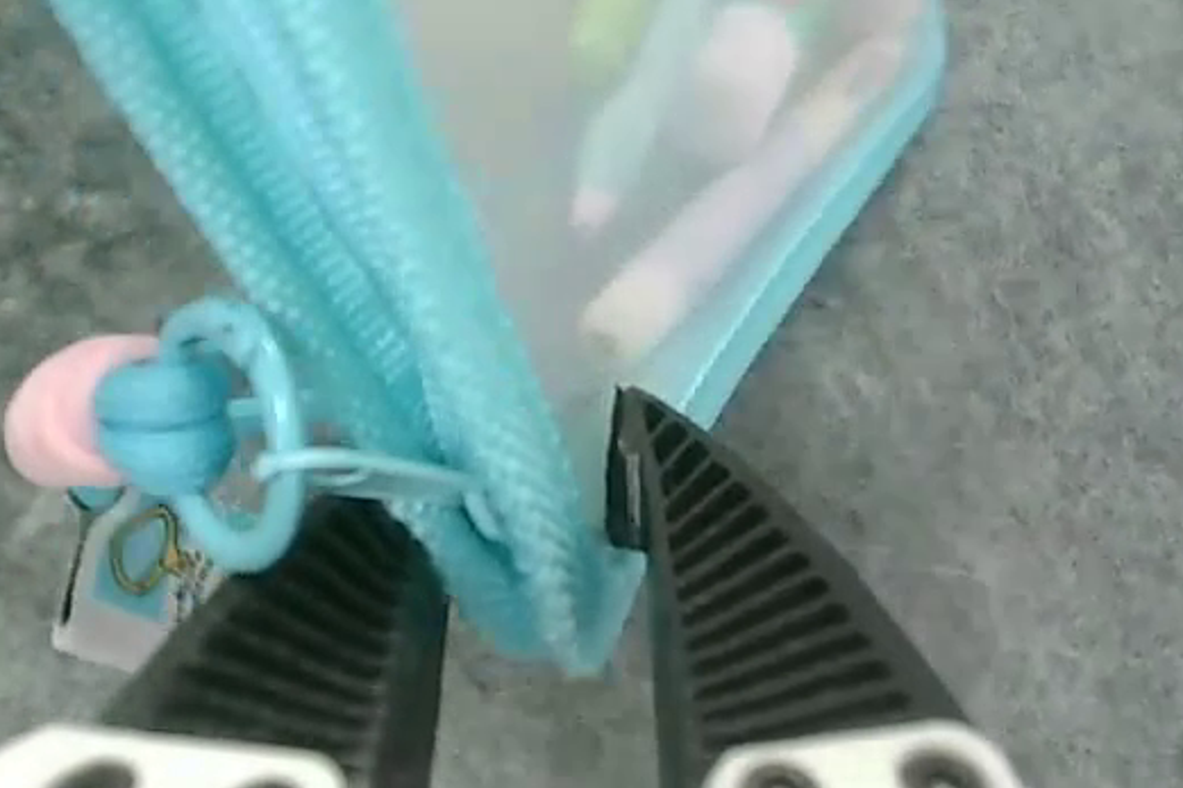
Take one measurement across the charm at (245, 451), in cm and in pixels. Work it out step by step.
True span ≈ 2.3 cm
Opposite edges: (221, 298), (264, 567)
Span in the image = √((264 - 221)² + (567 - 298)²) = 272 px
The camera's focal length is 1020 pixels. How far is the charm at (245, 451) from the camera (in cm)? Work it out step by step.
Depth = focal length · true span / span in the image = 1020 · 2.3 / 272 = 8.6 cm
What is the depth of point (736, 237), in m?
0.195
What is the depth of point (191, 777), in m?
0.068
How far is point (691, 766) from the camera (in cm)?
7.7
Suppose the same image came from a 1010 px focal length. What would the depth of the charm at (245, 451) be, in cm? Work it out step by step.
Depth = focal length · true span / span in the image = 1010 · 2.3 / 272 = 8.5 cm
